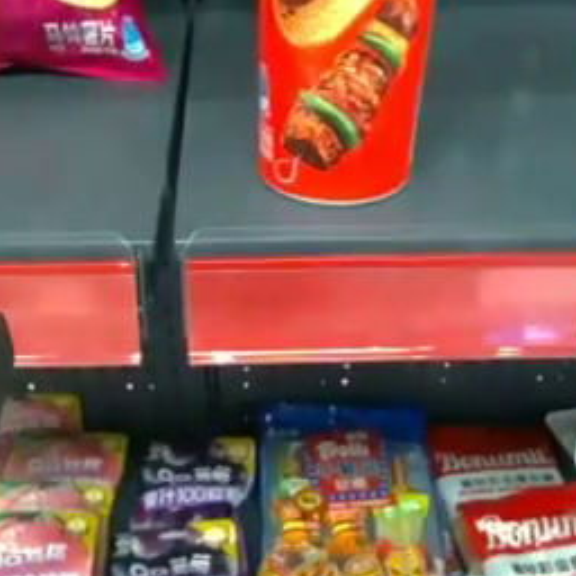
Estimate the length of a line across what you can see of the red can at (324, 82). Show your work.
True size ≈ 5.8 cm
Edges: (264, 82), (421, 82)
Apparent size = 421 - 264 = 157 px
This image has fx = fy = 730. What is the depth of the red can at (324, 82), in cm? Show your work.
Distance from the camera = focal length * true size / apparent size = 730 * 5.8 / 157 = 27.0 cm
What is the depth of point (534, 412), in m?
0.763
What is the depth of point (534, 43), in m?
0.430
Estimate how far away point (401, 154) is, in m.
0.286
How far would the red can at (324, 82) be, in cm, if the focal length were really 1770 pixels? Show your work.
Distance from the camera = focal length * true size / apparent size = 1770 * 5.8 / 157 = 65.4 cm
